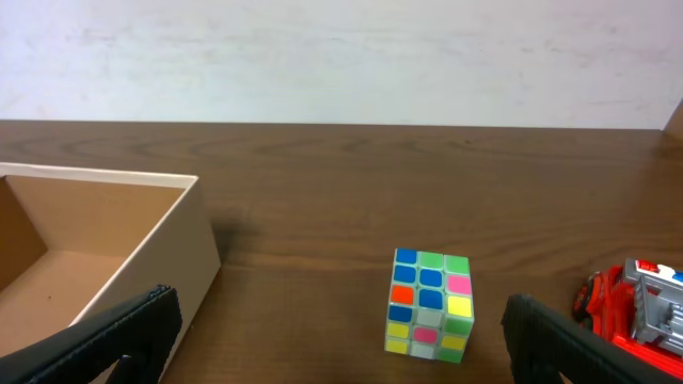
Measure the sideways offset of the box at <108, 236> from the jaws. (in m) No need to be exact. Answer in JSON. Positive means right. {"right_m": -0.21}
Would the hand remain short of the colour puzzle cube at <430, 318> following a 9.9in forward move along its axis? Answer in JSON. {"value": false}
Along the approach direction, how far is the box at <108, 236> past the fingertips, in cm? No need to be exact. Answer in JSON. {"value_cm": 20}
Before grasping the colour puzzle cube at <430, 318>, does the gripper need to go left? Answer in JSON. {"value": false}
